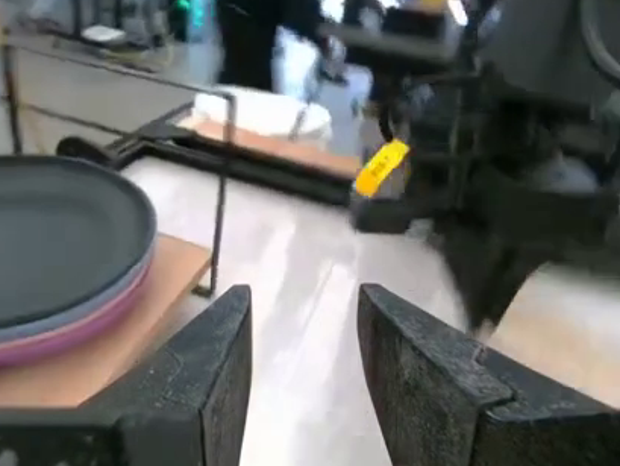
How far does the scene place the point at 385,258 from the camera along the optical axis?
51.5 cm

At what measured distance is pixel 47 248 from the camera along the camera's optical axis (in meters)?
0.323

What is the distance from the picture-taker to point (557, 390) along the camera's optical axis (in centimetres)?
6.5

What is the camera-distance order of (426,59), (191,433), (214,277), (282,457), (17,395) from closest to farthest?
(191,433) < (17,395) < (282,457) < (214,277) < (426,59)

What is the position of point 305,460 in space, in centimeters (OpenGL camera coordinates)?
(-0.4, -14.3, -31.0)

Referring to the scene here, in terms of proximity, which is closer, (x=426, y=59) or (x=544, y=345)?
(x=544, y=345)

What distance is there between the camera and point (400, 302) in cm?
9.8

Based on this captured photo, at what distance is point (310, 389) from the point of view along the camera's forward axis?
0.357 m

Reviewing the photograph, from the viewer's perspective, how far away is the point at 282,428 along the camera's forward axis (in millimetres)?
325

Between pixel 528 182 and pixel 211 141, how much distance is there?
45.9 cm

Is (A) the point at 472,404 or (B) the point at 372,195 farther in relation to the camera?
(B) the point at 372,195

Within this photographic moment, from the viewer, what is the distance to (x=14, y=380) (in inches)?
10.53

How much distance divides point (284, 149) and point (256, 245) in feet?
0.728

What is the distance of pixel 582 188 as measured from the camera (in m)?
0.260

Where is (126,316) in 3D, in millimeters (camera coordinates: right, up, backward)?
(-125, -57, -323)

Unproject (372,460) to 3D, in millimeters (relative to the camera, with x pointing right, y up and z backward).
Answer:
(39, -145, -318)

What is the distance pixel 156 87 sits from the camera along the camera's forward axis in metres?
3.118

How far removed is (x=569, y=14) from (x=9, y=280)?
0.339 m

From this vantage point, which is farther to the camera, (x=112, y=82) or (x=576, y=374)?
(x=112, y=82)

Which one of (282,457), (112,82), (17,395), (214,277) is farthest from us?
(112,82)

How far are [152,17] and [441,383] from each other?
4253mm

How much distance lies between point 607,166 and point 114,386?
26.8 centimetres

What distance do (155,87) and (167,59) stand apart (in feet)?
2.003
